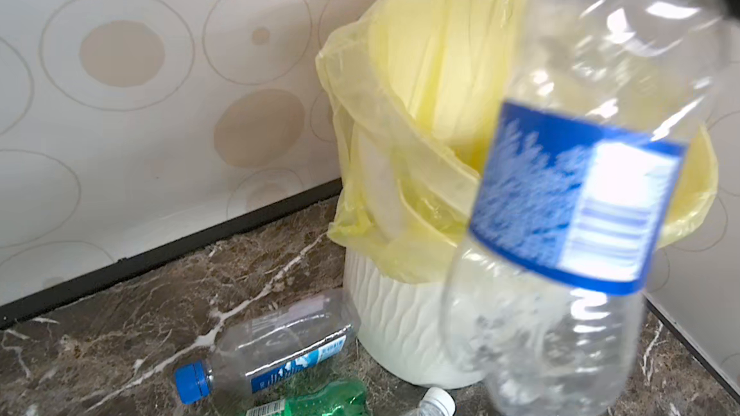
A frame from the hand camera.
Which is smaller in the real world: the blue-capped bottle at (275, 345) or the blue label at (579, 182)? The blue label.
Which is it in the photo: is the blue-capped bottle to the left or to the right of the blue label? Left.
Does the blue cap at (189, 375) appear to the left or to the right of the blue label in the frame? Left.
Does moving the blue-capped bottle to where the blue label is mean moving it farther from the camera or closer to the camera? Closer.
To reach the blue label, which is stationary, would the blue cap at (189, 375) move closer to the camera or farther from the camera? Closer.
